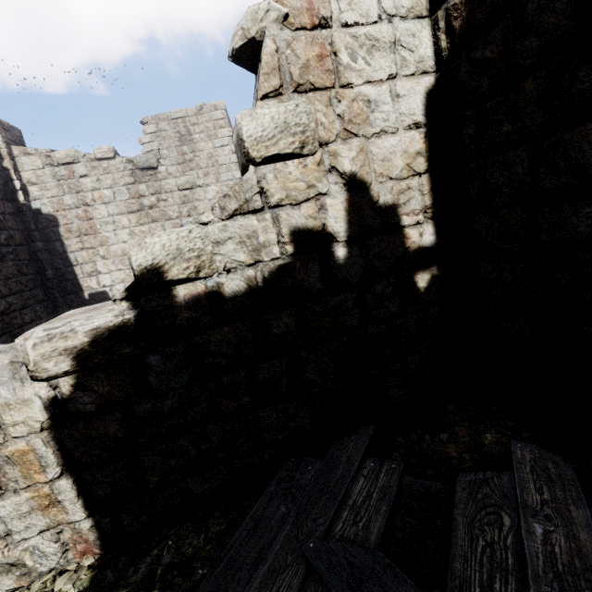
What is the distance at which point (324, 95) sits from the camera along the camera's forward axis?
9.02 feet

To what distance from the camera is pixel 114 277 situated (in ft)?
35.6

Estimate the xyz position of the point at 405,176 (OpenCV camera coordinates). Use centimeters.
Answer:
(113, -124, 306)

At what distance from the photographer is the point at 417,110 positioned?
2990mm

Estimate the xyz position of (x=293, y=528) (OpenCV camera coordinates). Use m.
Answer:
(-0.02, 1.84, 2.34)

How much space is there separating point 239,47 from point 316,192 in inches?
59.1

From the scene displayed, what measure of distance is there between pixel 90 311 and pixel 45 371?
1.97 ft

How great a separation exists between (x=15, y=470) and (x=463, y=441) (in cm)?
414

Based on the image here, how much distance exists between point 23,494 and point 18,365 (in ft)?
3.80

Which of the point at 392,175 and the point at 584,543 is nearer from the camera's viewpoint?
the point at 584,543

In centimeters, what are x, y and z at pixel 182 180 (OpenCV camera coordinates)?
(-417, -423, 1088)

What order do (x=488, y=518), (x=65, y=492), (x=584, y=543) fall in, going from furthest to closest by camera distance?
(x=65, y=492)
(x=488, y=518)
(x=584, y=543)

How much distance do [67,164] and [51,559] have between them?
1148cm

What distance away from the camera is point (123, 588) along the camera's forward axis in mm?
2494

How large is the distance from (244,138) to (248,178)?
1.12 ft

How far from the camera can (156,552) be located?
8.96 ft

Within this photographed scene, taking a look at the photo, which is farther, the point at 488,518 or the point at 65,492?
the point at 65,492

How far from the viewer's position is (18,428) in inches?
99.6

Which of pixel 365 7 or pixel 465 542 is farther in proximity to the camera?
pixel 365 7

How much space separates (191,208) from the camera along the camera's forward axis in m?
11.1

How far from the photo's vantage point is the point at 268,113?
262 centimetres

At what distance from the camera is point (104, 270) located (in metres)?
10.8

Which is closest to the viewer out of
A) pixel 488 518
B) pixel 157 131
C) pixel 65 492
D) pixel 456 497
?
pixel 488 518
